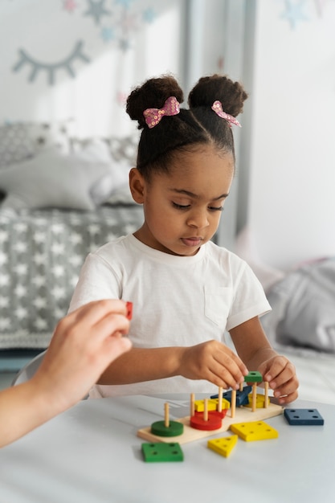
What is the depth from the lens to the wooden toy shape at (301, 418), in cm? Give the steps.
Opposite edges: (284, 417), (322, 417)
Real span across the line of sight: about 5.0 cm
Span in the image = 322 - 284 = 38 px
Focal length: about 670 px
Depth = focal length * real span / span in the image = 670 * 5.0 / 38 = 88.2 cm
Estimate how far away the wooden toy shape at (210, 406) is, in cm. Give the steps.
Opposite edges: (194, 406), (217, 404)
Real span across the line of sight: about 3.1 cm
Span in the image = sqrt((217 - 194)^2 + (406 - 404)^2) = 23 px
Depth = focal length * real span / span in the image = 670 * 3.1 / 23 = 90.3 cm
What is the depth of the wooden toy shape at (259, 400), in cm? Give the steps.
Opposite edges: (247, 400), (269, 402)
Real span across the line of sight: about 3.0 cm
Span in the image = sqrt((269 - 247)^2 + (402 - 400)^2) = 22 px
Depth = focal length * real span / span in the image = 670 * 3.0 / 22 = 91.4 cm
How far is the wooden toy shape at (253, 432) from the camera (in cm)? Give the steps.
Opposite edges: (233, 433), (274, 428)
Real span across the line of sight: about 5.1 cm
Span in the image = sqrt((274 - 233)^2 + (433 - 428)^2) = 41 px
Depth = focal length * real span / span in the image = 670 * 5.1 / 41 = 83.3 cm
